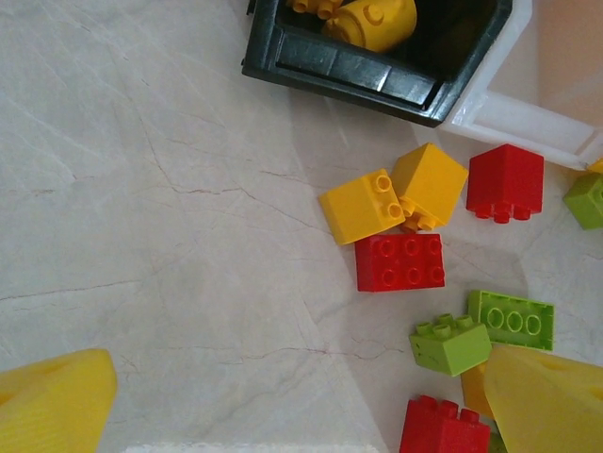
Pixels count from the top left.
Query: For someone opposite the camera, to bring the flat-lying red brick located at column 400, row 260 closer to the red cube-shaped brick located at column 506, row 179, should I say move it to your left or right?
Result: left
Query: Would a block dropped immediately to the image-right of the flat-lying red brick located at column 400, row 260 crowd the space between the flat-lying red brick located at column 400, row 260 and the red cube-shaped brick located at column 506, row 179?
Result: yes
